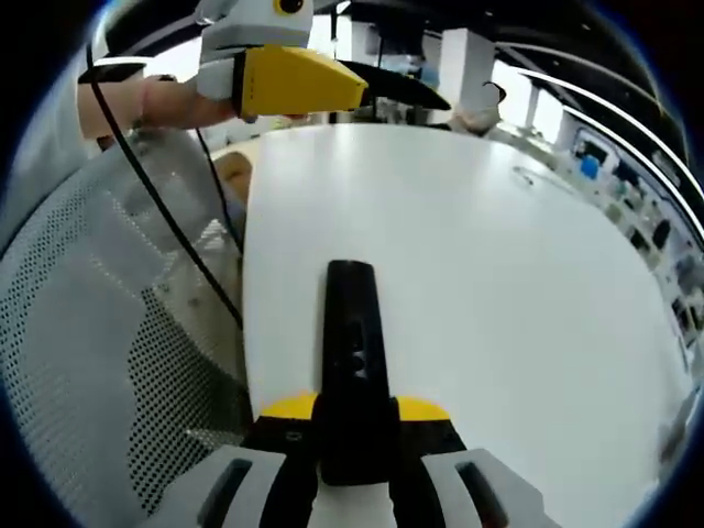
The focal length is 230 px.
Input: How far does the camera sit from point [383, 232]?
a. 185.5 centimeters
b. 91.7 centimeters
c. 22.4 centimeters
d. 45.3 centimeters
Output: c
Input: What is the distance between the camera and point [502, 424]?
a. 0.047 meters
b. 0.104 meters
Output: b
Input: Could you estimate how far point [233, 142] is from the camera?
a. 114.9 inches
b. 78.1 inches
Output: a
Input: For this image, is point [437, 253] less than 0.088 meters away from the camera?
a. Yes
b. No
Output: b
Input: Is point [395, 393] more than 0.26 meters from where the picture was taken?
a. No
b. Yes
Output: a
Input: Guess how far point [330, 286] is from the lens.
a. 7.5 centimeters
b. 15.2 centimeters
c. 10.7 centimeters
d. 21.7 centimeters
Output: b
